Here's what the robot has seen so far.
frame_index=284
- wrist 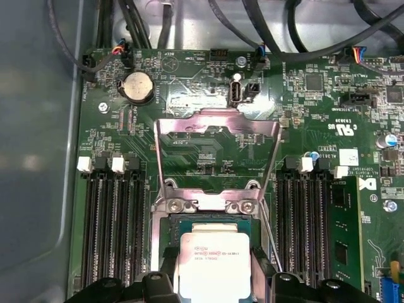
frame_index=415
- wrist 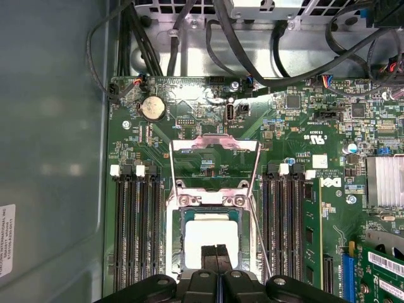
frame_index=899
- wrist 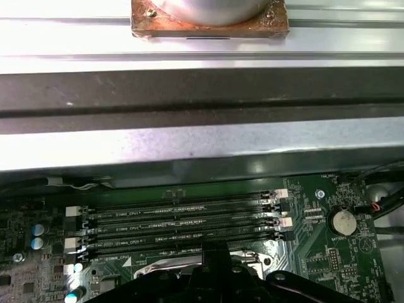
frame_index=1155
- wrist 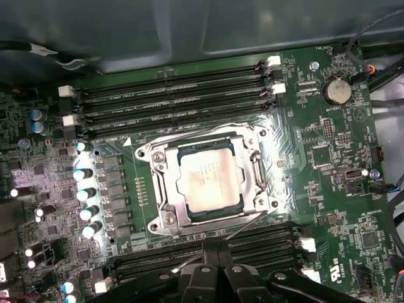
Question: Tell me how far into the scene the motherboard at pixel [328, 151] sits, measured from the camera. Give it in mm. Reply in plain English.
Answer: Depth: 201 mm.

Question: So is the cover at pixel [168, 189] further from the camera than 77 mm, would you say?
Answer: Yes

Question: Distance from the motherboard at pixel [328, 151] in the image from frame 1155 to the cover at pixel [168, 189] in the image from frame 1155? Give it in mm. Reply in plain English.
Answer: Estimated: 131 mm.

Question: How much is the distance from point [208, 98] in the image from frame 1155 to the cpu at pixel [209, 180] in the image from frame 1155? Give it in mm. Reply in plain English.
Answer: Estimated: 62 mm.

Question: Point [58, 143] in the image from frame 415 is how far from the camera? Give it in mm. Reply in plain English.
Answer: Depth: 148 mm.

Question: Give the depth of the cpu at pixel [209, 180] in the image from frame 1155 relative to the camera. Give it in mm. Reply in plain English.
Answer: Roughly 183 mm from the viewpoint.

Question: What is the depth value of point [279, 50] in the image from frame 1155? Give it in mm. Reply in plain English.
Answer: Close to 199 mm.

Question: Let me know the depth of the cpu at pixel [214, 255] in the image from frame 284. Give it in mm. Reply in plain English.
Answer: Close to 152 mm.

